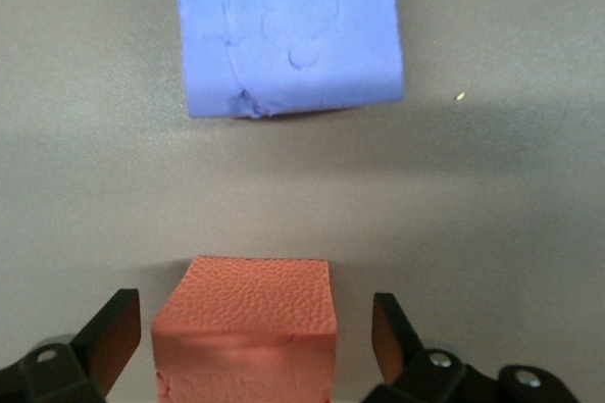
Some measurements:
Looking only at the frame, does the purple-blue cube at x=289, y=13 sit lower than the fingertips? No.
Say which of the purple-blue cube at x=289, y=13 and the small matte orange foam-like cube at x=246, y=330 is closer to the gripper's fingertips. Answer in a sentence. Checking the purple-blue cube at x=289, y=13 against the small matte orange foam-like cube at x=246, y=330, the one nearer my gripper is the small matte orange foam-like cube.
